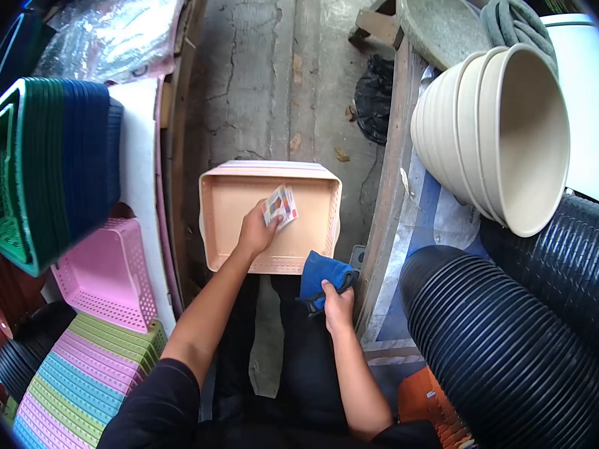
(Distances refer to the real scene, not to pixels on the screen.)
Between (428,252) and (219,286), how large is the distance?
0.41 m

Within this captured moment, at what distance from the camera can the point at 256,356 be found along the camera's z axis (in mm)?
1192

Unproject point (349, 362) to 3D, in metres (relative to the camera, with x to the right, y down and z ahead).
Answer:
(0.095, 0.265, 0.378)

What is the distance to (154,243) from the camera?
41.9 centimetres

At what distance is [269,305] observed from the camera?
1.09 metres

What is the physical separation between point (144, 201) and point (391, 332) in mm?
664

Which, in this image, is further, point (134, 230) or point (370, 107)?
point (370, 107)

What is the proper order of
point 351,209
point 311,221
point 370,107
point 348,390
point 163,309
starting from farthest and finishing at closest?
point 351,209 → point 370,107 → point 311,221 → point 163,309 → point 348,390

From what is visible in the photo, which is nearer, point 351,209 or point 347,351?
point 347,351

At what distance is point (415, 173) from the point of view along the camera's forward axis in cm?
39.5

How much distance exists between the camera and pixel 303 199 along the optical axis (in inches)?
24.65

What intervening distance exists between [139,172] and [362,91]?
74.6cm

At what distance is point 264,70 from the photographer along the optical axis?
2.304 ft

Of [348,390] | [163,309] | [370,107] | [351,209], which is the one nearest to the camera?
[348,390]

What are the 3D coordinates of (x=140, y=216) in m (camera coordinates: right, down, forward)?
(-0.329, -0.017, 0.396)

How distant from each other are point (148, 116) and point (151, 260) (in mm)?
302

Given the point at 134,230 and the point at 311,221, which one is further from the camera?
the point at 311,221

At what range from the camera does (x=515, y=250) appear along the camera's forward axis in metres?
0.28

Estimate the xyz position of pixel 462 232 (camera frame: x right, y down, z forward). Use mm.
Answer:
(380, 17, 442)

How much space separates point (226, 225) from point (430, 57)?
0.64 metres

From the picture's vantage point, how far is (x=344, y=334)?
40.3 centimetres

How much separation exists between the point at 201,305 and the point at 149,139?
0.32 meters

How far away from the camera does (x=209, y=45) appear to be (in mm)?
620
